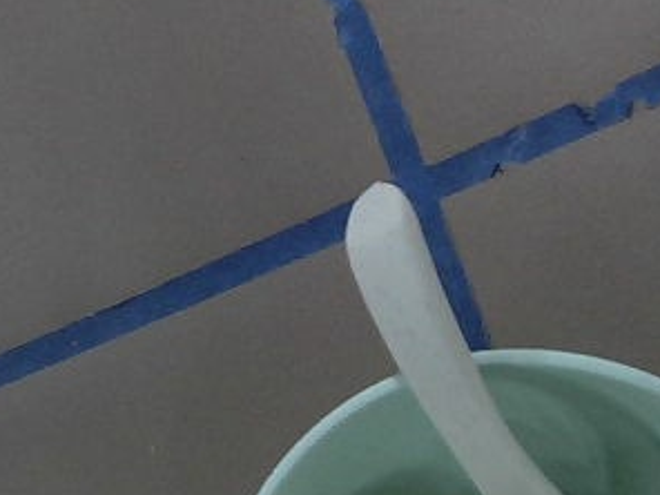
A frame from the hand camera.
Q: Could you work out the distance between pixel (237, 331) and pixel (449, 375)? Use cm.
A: I get 9.3 cm.
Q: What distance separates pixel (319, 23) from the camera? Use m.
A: It's roughly 0.303 m from the lens.
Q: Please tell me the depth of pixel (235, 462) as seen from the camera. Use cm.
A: Its depth is about 29.1 cm.
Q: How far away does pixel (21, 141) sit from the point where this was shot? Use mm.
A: I'd estimate 334 mm.
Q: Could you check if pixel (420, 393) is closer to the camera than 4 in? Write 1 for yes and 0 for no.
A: 0
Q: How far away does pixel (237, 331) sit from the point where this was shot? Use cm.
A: Somewhere near 29.7 cm.
